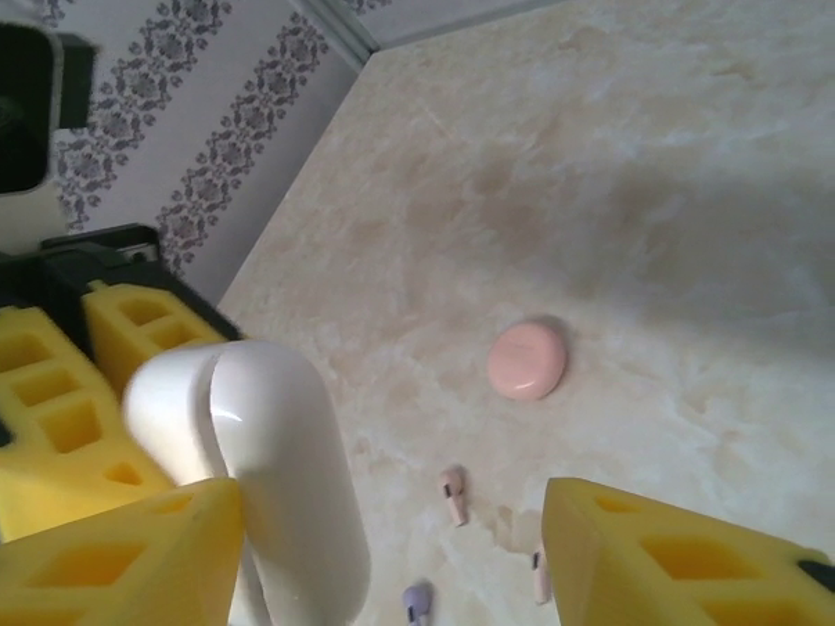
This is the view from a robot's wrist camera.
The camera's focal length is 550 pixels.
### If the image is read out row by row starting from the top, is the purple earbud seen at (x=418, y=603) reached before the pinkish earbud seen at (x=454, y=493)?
No

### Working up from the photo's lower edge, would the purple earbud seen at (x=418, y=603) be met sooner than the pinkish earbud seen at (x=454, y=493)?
Yes

